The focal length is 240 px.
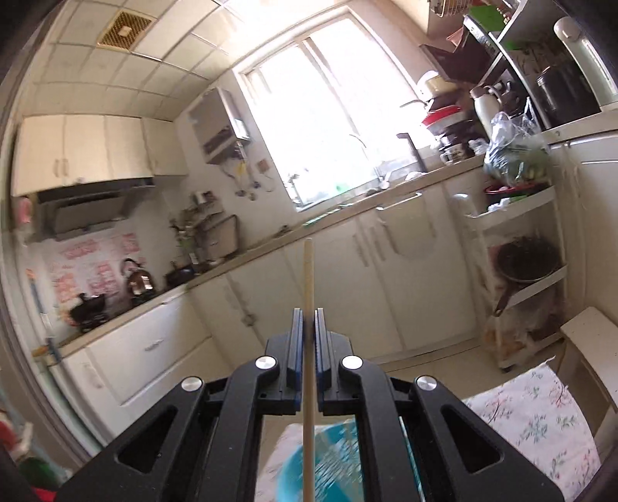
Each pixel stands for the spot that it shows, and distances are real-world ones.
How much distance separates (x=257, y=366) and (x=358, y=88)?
1.762 m

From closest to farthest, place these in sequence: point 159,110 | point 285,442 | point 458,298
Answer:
point 285,442 < point 458,298 < point 159,110

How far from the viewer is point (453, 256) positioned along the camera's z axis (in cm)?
83.2

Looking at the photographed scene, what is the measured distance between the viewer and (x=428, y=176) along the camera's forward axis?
2.603ft

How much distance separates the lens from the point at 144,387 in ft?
2.874

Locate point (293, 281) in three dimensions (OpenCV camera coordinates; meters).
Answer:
(-0.070, 0.107, 1.114)

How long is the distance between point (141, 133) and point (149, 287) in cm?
123.3

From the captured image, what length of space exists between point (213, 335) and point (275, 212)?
0.950m

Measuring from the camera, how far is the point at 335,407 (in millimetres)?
66

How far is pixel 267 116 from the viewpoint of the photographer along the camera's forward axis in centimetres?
154.4

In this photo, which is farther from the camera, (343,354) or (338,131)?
(338,131)

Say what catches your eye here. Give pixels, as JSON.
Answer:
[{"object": "teal basket", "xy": [328, 463]}]

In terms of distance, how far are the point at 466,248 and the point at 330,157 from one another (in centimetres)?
105.7

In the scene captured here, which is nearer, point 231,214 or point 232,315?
point 232,315

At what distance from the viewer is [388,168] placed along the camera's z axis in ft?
4.452

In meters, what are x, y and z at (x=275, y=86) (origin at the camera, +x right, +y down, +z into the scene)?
(-0.255, -1.329, 1.466)

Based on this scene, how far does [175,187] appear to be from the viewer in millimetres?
1869

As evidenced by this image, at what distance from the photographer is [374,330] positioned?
1042 millimetres
